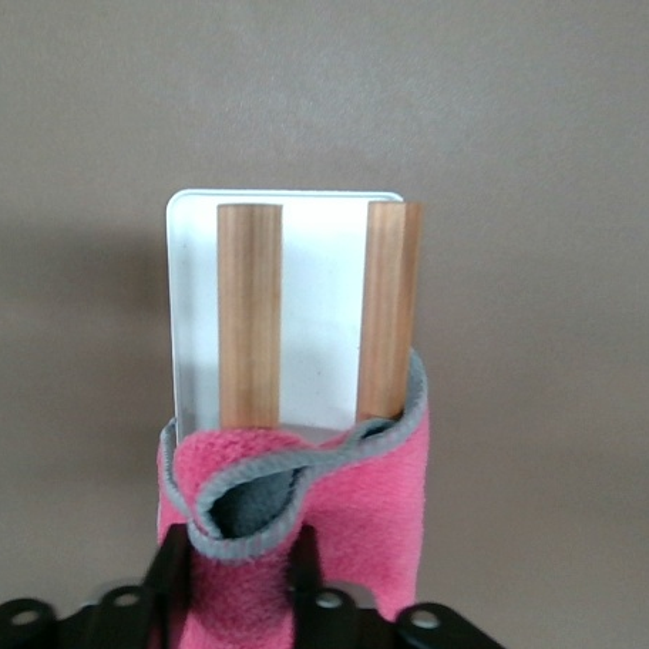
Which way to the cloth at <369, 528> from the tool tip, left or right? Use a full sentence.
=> Compared with the jaws, the cloth at <369, 528> is off to the right.
